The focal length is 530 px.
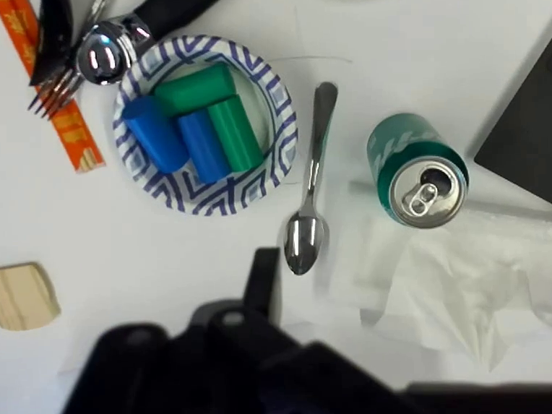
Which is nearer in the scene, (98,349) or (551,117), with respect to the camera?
(98,349)

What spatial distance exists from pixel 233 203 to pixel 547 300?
330 millimetres

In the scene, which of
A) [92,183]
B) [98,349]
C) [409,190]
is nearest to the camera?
[98,349]

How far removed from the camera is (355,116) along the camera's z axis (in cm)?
46.5

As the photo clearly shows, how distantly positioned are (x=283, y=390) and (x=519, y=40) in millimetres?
431

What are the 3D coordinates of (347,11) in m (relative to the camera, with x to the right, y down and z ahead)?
(0.059, -0.161, 0.434)

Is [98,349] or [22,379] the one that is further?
[22,379]

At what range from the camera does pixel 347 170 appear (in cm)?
48.4

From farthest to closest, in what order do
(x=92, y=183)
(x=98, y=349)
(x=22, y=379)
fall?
1. (x=22, y=379)
2. (x=92, y=183)
3. (x=98, y=349)

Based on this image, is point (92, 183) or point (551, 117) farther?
point (92, 183)

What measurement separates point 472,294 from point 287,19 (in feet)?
1.027

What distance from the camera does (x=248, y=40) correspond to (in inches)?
17.68

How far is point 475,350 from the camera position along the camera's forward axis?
0.519 m

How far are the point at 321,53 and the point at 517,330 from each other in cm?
33.6

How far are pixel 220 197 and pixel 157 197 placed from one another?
0.052 m

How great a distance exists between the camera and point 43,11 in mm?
435

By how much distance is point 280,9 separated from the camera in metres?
0.438

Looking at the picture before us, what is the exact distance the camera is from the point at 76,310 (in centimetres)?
56.5

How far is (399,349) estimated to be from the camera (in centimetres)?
55.6

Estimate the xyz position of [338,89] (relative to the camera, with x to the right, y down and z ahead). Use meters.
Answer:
(0.055, -0.102, 0.458)

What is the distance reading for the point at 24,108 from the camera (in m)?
0.489

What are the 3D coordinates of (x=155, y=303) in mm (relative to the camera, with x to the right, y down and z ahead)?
(-122, 99, 555)

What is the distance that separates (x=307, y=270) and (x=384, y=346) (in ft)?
0.431
